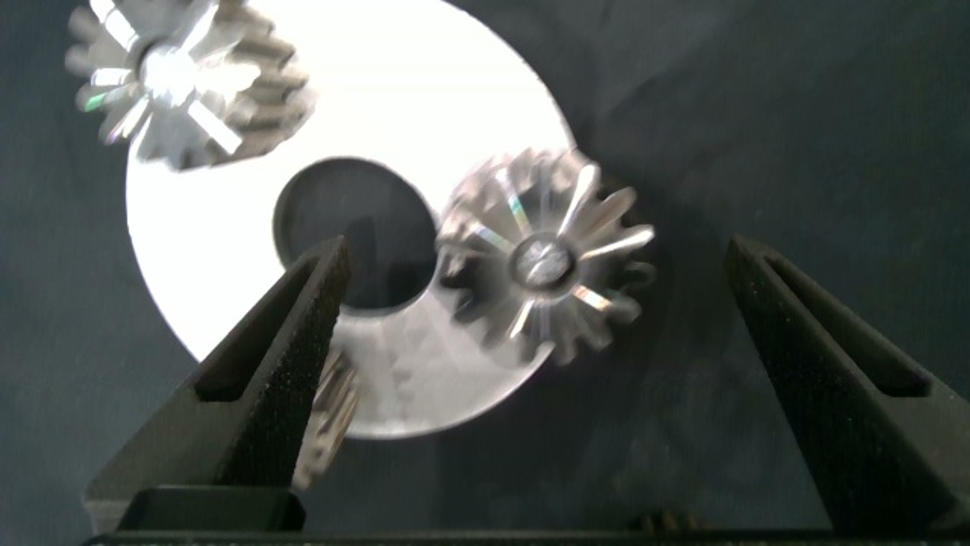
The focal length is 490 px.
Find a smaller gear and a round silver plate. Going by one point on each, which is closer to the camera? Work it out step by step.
Smaller gear: pixel (537, 244), depth ~ 10.8 cm
Round silver plate: pixel (429, 97), depth ~ 13.4 cm
Compare the depths: 10.8 < 13.4
Closer to the camera: smaller gear
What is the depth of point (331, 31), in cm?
13.0
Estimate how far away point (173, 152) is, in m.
0.121
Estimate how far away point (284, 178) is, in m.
0.144
